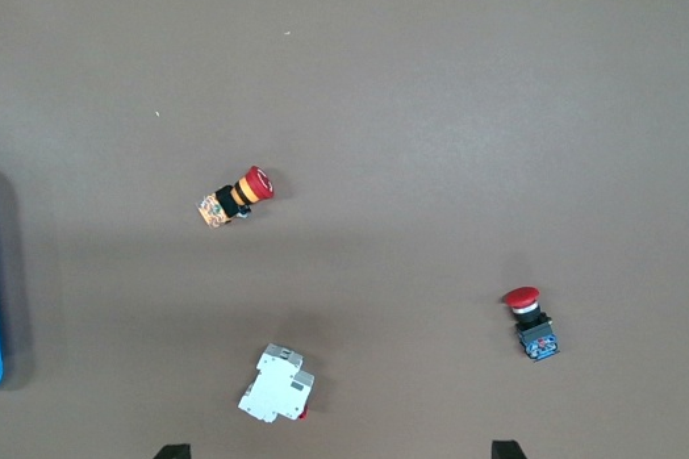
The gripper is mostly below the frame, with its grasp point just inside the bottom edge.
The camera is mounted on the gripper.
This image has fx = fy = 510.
Along where the gripper points, the separation between its tips and the white breaker is 392 millimeters.
With the gripper as reference, the white breaker sits to the left.
